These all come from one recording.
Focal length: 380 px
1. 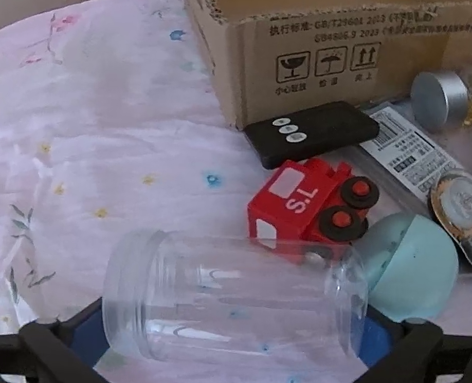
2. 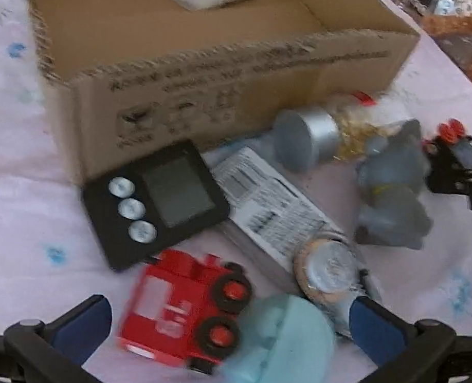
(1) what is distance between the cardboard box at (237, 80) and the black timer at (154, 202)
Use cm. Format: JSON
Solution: {"answer_cm": 7.5}
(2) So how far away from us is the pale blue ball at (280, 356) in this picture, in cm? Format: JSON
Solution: {"answer_cm": 15.6}
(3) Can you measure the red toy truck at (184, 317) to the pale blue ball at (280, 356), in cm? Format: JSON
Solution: {"answer_cm": 4.9}
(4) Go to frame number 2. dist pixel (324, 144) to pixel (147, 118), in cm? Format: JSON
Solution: {"answer_cm": 10.0}
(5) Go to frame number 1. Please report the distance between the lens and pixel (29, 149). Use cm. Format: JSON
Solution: {"answer_cm": 23.5}
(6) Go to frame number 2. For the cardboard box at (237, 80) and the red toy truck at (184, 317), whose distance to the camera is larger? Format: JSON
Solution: {"answer": "cardboard box"}
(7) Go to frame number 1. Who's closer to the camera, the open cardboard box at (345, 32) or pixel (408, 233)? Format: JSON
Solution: {"answer": "pixel (408, 233)"}
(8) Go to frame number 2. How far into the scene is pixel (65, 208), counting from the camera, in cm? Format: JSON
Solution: {"answer_cm": 19.0}
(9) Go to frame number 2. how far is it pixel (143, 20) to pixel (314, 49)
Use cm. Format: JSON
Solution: {"answer_cm": 14.7}
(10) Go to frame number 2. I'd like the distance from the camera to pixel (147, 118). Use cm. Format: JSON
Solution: {"answer_cm": 18.0}
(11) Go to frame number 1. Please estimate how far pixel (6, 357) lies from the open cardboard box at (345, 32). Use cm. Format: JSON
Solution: {"answer_cm": 21.4}
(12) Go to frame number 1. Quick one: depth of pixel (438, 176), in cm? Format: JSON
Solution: {"answer_cm": 18.4}
